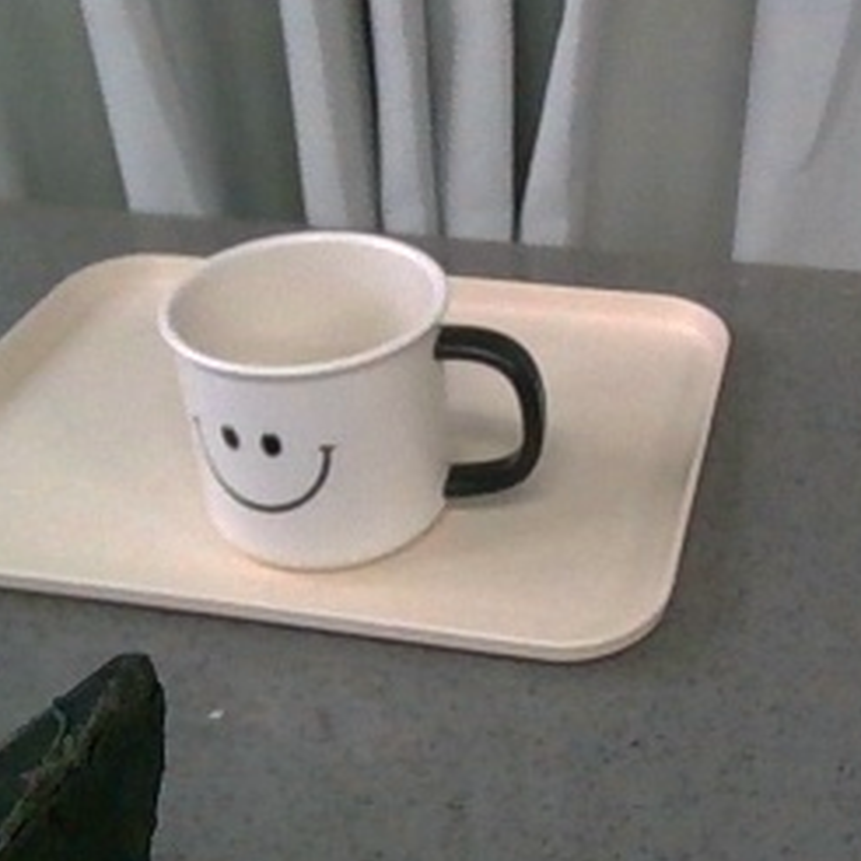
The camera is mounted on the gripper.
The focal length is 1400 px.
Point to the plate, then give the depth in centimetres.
(1, 460), 53.8 cm
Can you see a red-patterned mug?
no
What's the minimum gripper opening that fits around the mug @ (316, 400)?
Maybe 11.1 cm.
